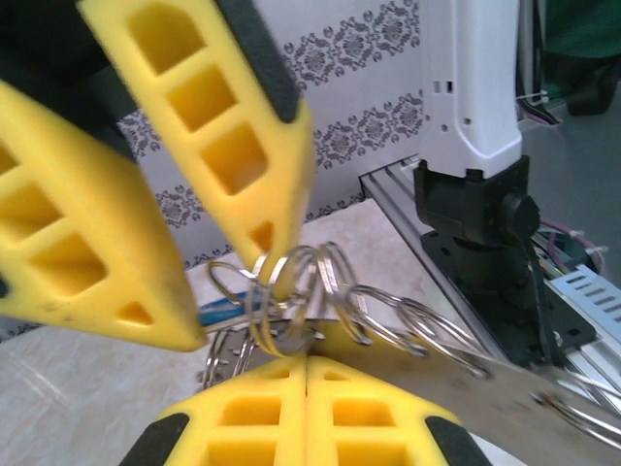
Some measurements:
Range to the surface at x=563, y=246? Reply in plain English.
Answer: Close to 38.8 centimetres.
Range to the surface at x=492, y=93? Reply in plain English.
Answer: Close to 25.6 centimetres.
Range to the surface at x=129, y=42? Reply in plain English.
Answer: Close to 6.3 centimetres.
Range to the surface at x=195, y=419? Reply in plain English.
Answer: Close to 6.3 centimetres.
